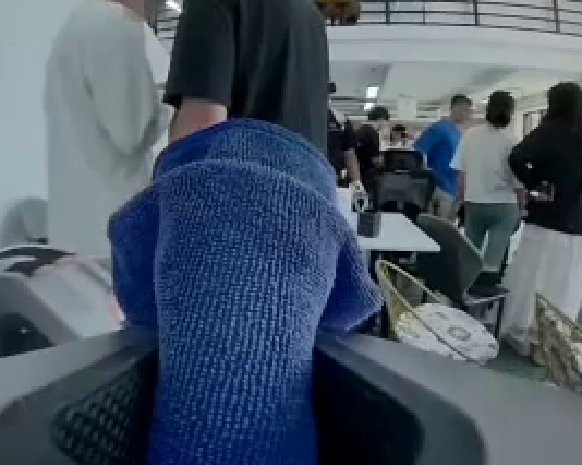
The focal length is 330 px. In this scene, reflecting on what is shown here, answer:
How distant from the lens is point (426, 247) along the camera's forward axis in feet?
4.748

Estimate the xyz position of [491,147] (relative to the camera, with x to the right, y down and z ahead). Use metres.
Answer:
(1.247, -0.471, 1.866)

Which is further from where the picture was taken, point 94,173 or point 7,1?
point 7,1

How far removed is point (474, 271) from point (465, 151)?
2.845 feet

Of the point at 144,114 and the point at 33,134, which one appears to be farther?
the point at 33,134

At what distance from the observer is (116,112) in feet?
2.254

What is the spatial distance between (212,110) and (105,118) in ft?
1.157

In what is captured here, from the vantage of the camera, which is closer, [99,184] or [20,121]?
[99,184]

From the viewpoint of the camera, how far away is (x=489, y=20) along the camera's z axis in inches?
145.68

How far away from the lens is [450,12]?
3.733 meters

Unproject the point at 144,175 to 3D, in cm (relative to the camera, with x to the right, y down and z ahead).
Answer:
(-39.8, -14.6, 83.3)

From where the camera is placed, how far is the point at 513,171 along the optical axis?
1736mm

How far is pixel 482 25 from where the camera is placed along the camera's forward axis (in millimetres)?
3661

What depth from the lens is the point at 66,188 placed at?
0.737 m

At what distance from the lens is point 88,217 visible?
76.9 centimetres

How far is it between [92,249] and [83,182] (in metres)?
0.185

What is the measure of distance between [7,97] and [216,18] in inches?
66.25
